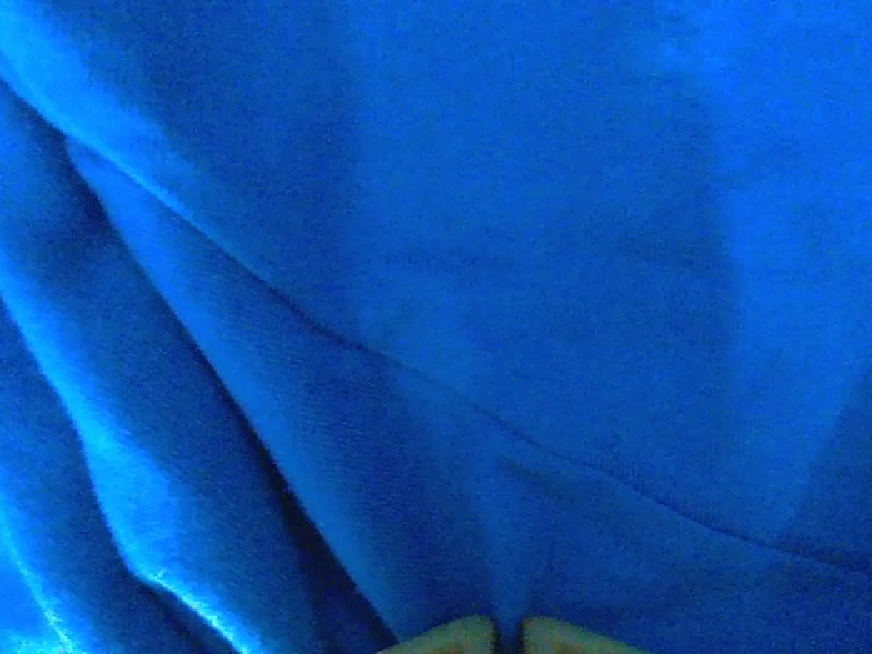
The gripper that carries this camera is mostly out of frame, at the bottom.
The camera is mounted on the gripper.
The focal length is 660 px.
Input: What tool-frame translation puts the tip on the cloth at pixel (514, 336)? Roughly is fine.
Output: 0 cm right, 4 cm up, 1 cm forward.
